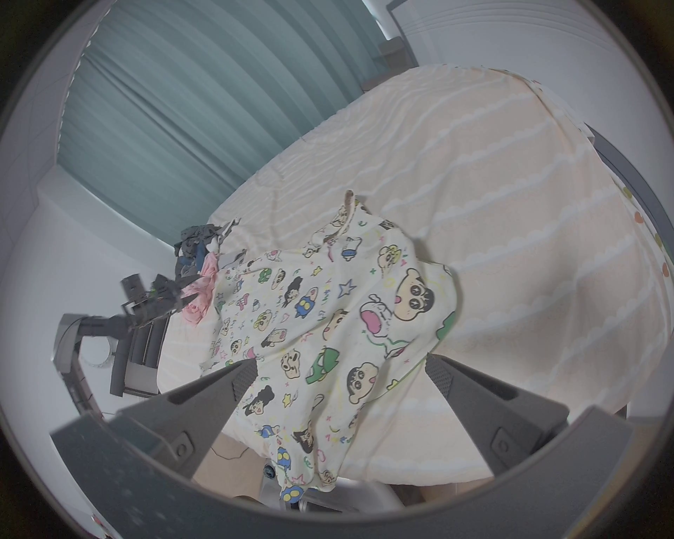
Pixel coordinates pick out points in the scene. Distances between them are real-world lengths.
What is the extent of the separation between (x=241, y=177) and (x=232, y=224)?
995mm

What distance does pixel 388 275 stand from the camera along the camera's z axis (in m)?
0.197

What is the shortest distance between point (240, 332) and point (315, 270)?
23.6 cm

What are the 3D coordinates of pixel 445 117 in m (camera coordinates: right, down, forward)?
(0.203, -0.283, 0.244)

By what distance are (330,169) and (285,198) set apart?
189 mm

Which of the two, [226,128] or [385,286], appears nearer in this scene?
[385,286]

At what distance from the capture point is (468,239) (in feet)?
0.678

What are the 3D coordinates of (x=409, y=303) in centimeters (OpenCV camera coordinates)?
(7.2, 3.4, 17.2)

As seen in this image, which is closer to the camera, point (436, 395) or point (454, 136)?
point (436, 395)

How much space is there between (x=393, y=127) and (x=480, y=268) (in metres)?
0.407

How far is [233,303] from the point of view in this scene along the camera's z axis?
44.9 centimetres

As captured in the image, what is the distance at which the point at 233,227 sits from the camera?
2.591 feet

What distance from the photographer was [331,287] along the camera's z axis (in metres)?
0.270

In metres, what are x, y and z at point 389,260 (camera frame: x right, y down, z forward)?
(0.066, -0.010, 0.225)

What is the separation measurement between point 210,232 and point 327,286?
0.874 m

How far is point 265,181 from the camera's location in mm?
867

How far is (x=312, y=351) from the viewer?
0.244m

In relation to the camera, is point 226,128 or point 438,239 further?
point 226,128

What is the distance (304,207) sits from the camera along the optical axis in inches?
19.38

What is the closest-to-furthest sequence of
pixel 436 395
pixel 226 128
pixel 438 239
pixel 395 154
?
pixel 436 395
pixel 438 239
pixel 395 154
pixel 226 128

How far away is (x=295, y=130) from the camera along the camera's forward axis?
46.48 inches

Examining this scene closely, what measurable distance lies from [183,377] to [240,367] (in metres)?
0.758

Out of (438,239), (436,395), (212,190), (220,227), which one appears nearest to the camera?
(436,395)
